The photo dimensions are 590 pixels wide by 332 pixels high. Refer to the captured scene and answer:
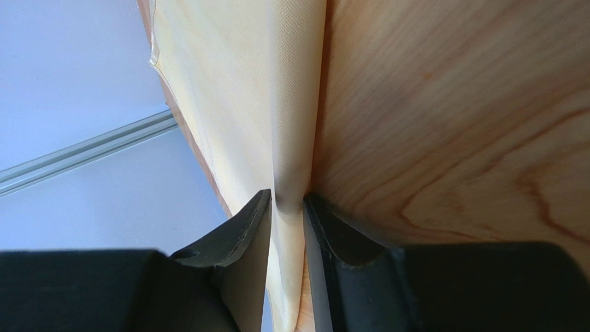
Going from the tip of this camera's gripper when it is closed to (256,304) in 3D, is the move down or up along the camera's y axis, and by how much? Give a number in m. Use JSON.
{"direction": "down", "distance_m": 0.022}

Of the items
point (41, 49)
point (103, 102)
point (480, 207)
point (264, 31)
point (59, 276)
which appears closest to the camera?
point (59, 276)

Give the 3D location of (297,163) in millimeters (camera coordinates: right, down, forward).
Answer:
(3, -1, 120)

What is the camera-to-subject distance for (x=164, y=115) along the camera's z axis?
2.009 ft

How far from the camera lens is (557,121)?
0.045 meters

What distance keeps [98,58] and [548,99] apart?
574 mm

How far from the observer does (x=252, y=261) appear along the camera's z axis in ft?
0.246

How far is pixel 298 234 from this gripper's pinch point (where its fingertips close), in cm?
2.8

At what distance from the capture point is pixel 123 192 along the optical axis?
58.9cm

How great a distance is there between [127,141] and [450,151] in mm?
658

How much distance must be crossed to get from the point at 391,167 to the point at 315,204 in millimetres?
47

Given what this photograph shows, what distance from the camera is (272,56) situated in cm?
9.5

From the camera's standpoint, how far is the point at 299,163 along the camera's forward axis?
12.0 centimetres

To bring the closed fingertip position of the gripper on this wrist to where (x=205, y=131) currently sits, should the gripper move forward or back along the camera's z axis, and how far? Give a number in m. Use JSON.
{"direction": "forward", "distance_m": 0.156}

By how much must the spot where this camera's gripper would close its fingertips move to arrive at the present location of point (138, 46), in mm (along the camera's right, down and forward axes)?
(-251, -211, 335)

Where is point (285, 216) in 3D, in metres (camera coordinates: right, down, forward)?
(-0.003, 0.026, 0.153)

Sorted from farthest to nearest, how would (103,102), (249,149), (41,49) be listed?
(103,102) → (41,49) → (249,149)

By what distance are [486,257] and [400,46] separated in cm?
4.6

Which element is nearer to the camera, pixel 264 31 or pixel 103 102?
pixel 264 31

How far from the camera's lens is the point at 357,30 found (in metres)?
0.071

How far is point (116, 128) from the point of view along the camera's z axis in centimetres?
60.5

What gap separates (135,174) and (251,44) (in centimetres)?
56.8

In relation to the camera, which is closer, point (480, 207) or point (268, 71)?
point (480, 207)

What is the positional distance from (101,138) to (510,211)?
678mm

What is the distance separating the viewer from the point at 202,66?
0.208m

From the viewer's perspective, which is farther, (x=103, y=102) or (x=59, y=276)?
(x=103, y=102)

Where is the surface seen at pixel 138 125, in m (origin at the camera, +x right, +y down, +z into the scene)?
(-0.311, -0.080, 0.604)
